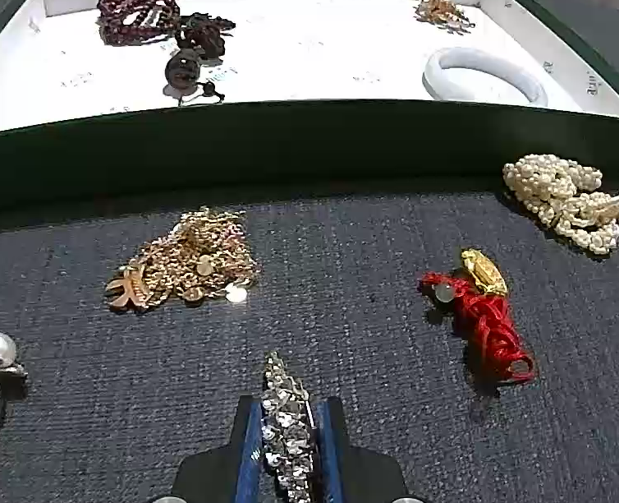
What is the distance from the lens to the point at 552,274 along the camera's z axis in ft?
0.556

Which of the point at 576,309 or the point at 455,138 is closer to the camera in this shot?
the point at 576,309

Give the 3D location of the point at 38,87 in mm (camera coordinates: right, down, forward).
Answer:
(-138, -87, 225)

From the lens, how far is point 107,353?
0.439 ft

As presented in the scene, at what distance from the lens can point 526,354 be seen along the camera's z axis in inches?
5.62

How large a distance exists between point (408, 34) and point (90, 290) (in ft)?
0.791

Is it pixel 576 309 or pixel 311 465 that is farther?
pixel 576 309

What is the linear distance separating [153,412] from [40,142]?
9.6cm

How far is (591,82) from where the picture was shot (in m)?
0.245

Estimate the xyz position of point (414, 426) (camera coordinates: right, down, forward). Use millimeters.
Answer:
(28, 46, 128)

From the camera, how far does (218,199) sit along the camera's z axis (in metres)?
0.178

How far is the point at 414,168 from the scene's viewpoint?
191 mm

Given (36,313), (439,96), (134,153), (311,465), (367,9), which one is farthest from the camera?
(367,9)

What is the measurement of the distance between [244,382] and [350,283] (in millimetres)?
47

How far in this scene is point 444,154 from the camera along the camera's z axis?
0.616ft

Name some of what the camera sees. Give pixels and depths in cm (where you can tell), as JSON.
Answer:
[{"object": "green tray", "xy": [283, 154], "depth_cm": 17.5}, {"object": "white bangle", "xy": [484, 76]}, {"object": "gold ingot", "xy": [483, 272], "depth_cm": 15.5}, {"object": "brooch", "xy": [443, 7], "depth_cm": 30.3}, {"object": "rhinestone bracelet", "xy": [287, 433]}, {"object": "pearl necklace", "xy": [570, 199]}]

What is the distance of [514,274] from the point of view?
0.550 ft

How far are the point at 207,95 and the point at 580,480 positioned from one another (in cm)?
21.1
